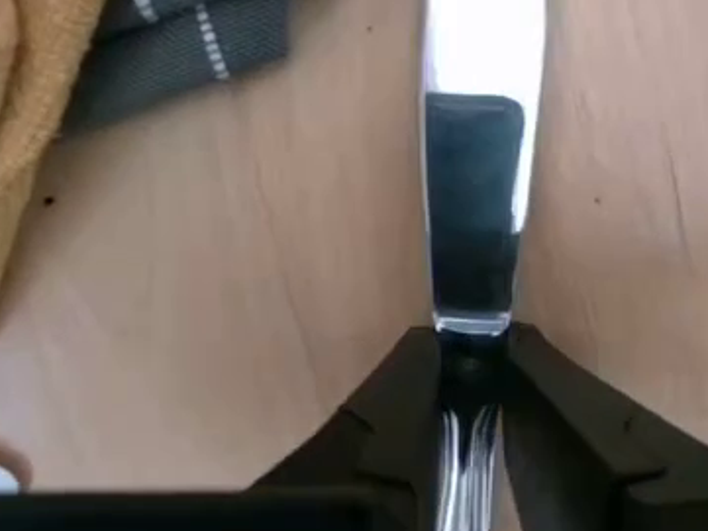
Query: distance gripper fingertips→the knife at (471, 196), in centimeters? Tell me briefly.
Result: Measured at the fingertips, my distance to the knife at (471, 196) is 2.9cm.
